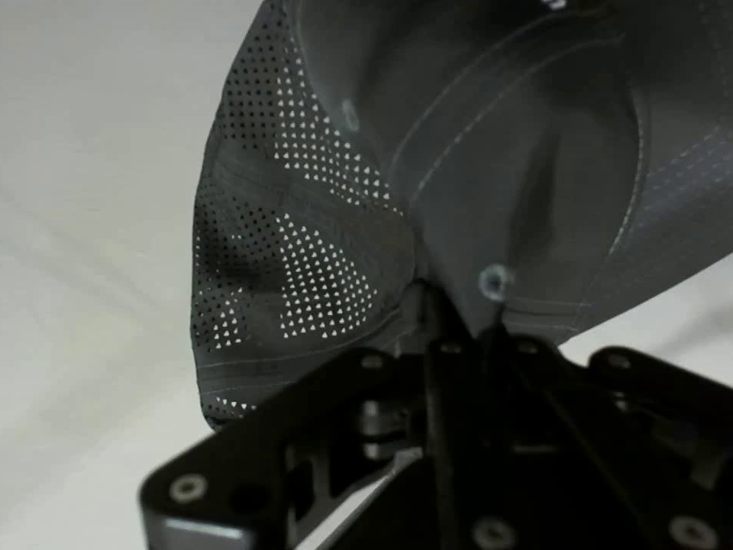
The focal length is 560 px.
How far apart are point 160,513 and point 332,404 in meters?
0.04

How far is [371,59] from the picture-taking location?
157 mm

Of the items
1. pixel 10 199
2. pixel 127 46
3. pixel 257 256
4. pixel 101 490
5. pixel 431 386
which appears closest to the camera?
pixel 431 386

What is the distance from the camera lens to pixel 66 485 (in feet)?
1.91

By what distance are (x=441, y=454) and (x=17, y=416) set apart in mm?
657

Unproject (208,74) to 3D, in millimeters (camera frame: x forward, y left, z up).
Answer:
(850, 241, 305)

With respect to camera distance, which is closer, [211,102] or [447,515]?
[447,515]

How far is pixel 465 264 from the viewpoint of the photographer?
0.14 metres

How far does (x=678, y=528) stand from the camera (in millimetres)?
70

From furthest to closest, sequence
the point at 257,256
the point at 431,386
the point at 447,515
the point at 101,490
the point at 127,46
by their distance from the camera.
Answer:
the point at 127,46 → the point at 101,490 → the point at 257,256 → the point at 431,386 → the point at 447,515

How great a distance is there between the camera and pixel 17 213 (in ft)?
2.31

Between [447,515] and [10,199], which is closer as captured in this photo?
[447,515]

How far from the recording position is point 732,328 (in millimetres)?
815

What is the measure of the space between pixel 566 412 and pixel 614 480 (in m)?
0.02

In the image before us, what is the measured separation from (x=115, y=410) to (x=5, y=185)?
340 mm

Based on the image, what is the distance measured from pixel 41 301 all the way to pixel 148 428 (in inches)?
8.07

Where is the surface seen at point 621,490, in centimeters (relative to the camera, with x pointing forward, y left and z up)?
(7.8, -3.5, -3.0)

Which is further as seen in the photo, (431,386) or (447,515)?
(431,386)

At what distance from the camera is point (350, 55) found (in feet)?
0.53

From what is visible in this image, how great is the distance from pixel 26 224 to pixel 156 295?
0.626 feet

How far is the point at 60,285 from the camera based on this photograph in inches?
26.50

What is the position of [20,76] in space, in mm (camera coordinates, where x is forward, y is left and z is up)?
(795, 494, 284)

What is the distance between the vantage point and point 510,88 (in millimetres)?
138
